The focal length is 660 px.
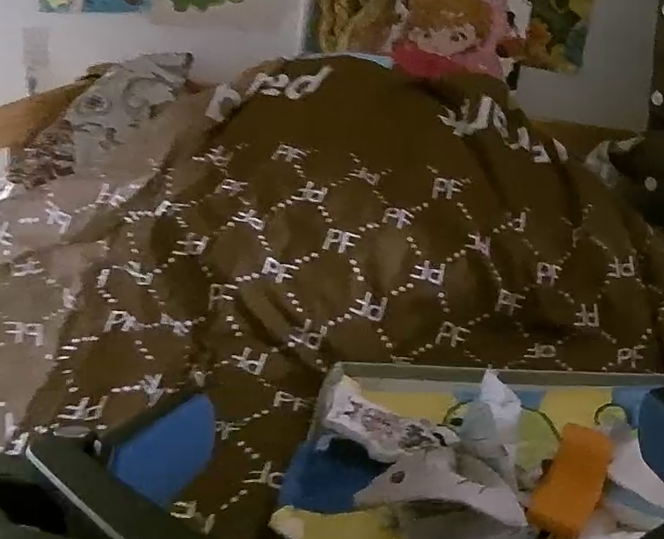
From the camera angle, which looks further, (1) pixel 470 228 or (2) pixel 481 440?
(1) pixel 470 228

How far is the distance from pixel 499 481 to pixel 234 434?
217 millimetres

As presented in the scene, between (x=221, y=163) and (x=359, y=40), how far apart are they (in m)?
0.528

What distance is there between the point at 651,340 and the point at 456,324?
8.56 inches

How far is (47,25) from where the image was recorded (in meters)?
1.206

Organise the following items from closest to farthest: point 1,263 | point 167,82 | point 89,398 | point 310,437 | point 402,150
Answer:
1. point 89,398
2. point 310,437
3. point 1,263
4. point 402,150
5. point 167,82

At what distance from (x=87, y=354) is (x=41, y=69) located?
3.179ft

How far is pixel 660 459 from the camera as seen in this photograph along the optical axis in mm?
120

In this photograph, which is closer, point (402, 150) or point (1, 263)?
point (1, 263)

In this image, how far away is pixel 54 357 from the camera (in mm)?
492

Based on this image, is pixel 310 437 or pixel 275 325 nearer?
pixel 310 437

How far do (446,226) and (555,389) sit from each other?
0.219 metres

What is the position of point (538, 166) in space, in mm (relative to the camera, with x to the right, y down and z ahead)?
(259, -130, 794)

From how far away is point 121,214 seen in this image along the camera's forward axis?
0.690 metres

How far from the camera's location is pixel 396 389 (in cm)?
63.2

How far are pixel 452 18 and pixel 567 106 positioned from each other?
0.949 feet

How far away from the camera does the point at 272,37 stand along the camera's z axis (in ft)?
3.915

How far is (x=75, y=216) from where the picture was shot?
2.216 ft

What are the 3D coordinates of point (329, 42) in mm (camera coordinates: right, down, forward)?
(-12, -425, 1190)

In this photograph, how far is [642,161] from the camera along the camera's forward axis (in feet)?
3.082

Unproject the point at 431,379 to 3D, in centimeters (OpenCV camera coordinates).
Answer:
(9.6, 10.9, 63.8)

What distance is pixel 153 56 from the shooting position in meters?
1.130

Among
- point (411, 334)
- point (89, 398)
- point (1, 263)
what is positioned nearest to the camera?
point (89, 398)
